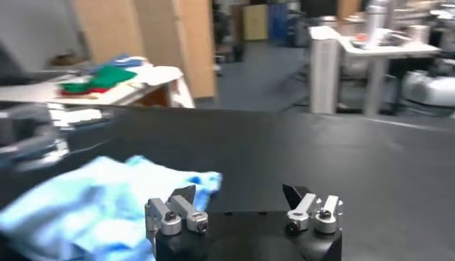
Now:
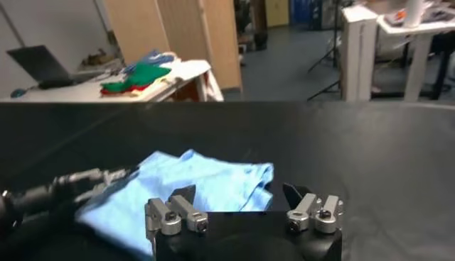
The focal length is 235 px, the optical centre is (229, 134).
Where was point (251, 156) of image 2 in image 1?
[205, 165]
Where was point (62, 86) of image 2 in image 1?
[14, 85]
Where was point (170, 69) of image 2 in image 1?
[135, 74]
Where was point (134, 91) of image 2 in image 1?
[94, 94]
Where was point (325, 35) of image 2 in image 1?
[298, 51]
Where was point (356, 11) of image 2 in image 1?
[321, 30]
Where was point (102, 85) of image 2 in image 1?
[59, 85]
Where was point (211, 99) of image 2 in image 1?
[180, 106]
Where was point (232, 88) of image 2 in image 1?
[206, 97]
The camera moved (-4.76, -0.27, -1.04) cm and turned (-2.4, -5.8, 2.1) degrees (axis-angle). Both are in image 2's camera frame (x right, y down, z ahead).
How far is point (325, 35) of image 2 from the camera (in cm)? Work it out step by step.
Match in image 1: (298, 51)
Lens distortion: small
Without the rotation = (298, 51) rotated by (2.4, 5.8, -2.1) degrees = (323, 33)
Disparity in x = 323 - 325 = -2 px, too small to triangulate
Estimated depth ≈ 493.4 cm
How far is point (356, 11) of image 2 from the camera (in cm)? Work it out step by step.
Match in image 1: (321, 30)
Lens distortion: small
Without the rotation = (321, 30) rotated by (2.4, 5.8, -2.1) degrees = (348, 9)
Disparity in x = 348 - 356 = -8 px, too small to triangulate
Estimated depth ≈ 127.4 cm
